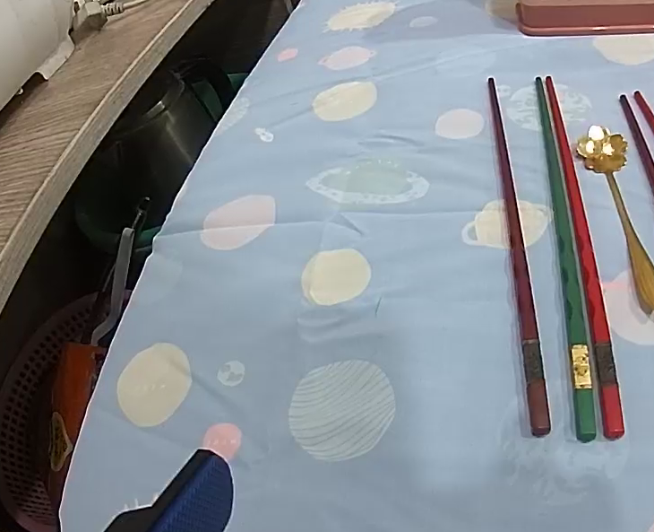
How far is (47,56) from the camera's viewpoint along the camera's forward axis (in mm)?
433

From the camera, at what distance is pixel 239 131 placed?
0.39 metres

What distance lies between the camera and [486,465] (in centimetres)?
19.1

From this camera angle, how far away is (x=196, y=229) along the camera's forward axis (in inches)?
13.21

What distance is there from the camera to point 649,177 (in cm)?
24.8

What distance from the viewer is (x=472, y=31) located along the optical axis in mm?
390

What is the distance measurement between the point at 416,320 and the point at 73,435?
1.116 feet

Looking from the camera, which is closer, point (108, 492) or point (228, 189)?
point (108, 492)

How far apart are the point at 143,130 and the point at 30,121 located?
0.711 feet

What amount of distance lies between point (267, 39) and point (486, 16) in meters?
0.46

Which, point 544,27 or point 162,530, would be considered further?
point 544,27

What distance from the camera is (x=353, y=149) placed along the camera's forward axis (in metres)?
0.34

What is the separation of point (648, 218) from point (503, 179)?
8.0cm

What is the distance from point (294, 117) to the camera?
0.38 meters

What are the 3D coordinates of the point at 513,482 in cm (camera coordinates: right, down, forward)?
(6.6, 8.0, 18.3)

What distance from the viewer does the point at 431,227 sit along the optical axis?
0.900 ft

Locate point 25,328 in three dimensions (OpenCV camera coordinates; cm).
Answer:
(-38.6, 7.2, 61.8)

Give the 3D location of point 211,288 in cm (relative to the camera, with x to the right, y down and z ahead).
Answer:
(-6.4, 1.2, 29.8)

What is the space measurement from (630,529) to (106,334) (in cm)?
58.1

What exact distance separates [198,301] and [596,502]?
219 millimetres

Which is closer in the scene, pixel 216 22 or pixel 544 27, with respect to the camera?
pixel 544 27

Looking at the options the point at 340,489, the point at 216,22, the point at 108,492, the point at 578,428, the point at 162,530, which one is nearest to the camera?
the point at 162,530

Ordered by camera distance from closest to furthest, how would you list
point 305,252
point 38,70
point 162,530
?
point 162,530, point 305,252, point 38,70
